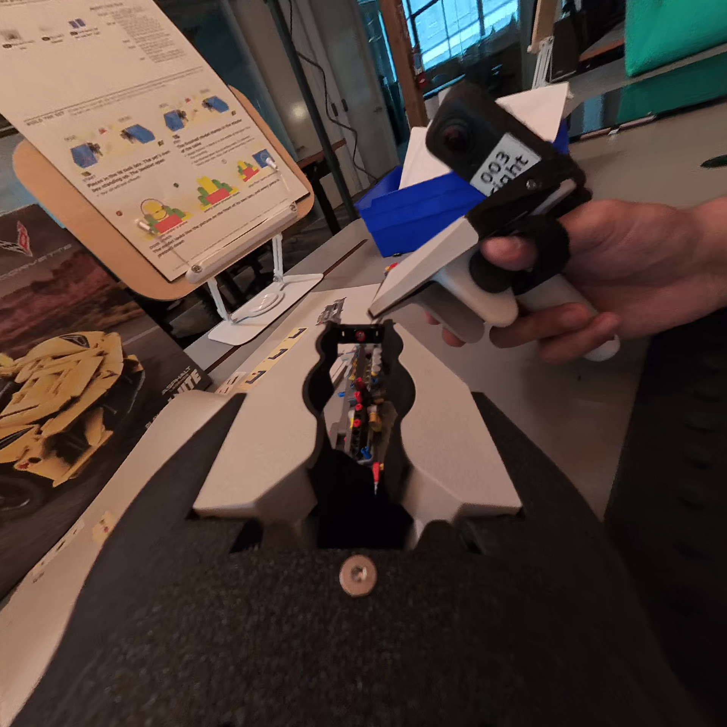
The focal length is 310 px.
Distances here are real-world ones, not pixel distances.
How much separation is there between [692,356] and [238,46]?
523.8 centimetres

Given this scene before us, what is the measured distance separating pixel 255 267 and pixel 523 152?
2.658m

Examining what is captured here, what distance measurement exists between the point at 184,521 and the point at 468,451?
65 mm

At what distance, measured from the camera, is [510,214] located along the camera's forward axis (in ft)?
0.505

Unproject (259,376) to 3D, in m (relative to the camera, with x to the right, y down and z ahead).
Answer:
(-0.136, 0.018, 0.400)

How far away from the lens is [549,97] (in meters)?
0.454

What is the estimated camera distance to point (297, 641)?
0.043m

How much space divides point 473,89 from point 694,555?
26.9 centimetres

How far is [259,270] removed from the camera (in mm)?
2650

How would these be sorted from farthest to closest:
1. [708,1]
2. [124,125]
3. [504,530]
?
[708,1]
[124,125]
[504,530]

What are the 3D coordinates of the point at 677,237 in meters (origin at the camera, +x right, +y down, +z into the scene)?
(0.163, -0.065, 0.159)

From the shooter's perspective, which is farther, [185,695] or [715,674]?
[715,674]

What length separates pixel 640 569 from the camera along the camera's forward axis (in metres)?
0.127

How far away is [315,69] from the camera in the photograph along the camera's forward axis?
408.9 centimetres

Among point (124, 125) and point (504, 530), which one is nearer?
point (504, 530)

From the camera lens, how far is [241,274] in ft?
9.233

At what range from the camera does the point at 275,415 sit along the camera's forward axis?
0.283 feet

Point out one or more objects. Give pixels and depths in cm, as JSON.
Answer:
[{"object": "blue bin", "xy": [413, 212], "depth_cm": 47.2}, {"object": "stand", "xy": [295, 188], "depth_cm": 52.8}, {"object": "red pin", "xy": [360, 335], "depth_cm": 14.2}]
